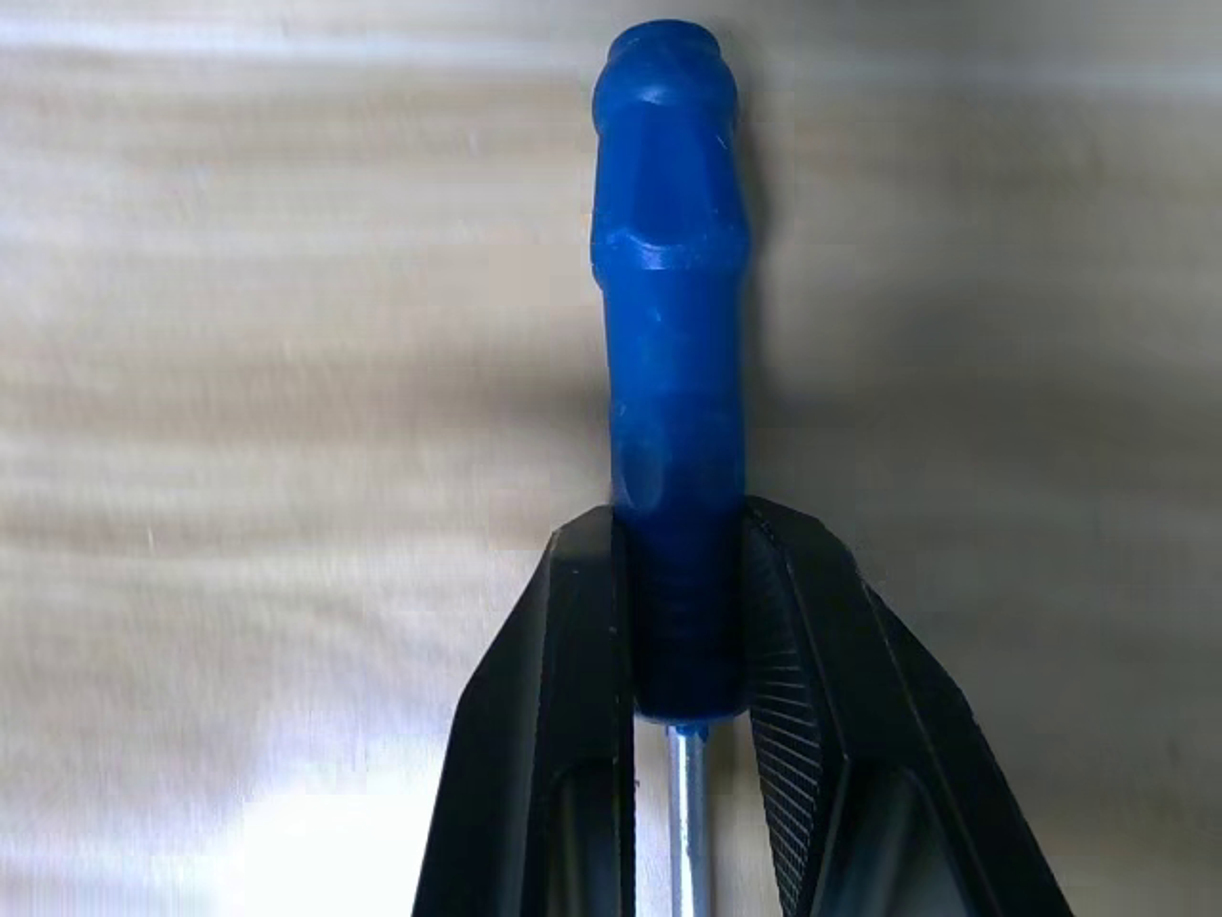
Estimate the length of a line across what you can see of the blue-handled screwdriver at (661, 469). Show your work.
Physical size ≈ 1.6 cm
Edges: (613, 469), (743, 469)
Size in pixels = 743 − 613 = 130 px
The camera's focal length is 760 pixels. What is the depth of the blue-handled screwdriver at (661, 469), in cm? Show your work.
Distance = focal length × physical size ÷ size in pixels = 760 × 1.6 ÷ 130 = 9.4 cm
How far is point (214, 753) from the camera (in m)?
0.110
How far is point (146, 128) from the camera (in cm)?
12.5
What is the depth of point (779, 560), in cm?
7.7
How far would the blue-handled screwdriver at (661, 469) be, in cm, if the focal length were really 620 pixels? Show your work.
Distance = focal length × physical size ÷ size in pixels = 620 × 1.6 ÷ 130 = 7.6 cm
